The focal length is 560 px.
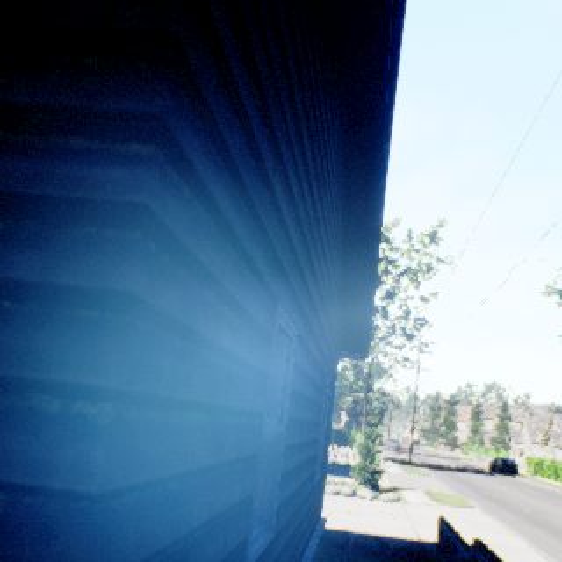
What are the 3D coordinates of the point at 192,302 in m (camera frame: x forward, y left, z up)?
(1.87, 0.29, -0.08)

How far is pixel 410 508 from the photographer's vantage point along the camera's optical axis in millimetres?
20541

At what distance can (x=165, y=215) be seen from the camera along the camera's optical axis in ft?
5.25

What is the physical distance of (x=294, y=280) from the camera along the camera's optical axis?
413cm

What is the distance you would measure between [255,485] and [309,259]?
7.42 feet

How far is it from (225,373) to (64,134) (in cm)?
117

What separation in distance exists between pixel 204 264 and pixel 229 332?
0.49 metres

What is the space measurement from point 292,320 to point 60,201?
2.84 m

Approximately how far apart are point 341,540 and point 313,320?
29.0ft

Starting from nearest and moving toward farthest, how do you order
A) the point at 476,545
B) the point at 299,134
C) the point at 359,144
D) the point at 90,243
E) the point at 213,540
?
the point at 90,243, the point at 213,540, the point at 299,134, the point at 359,144, the point at 476,545

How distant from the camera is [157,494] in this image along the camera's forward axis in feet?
5.49

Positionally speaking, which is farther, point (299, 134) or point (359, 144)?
point (359, 144)

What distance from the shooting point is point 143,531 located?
62.3 inches

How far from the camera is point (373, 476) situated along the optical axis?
2475 centimetres

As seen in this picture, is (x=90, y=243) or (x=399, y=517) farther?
(x=399, y=517)

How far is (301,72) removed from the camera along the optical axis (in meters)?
3.66

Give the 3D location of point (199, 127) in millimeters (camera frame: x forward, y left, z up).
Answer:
(1824, 248, 469)

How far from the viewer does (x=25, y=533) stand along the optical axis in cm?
130

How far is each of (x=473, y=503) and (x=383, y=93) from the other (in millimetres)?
22812

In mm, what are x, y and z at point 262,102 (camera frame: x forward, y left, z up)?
(2661, 77, 799)

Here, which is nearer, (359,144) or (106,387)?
(106,387)

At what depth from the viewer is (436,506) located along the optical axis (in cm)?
2149

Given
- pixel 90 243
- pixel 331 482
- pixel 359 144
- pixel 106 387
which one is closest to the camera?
pixel 106 387
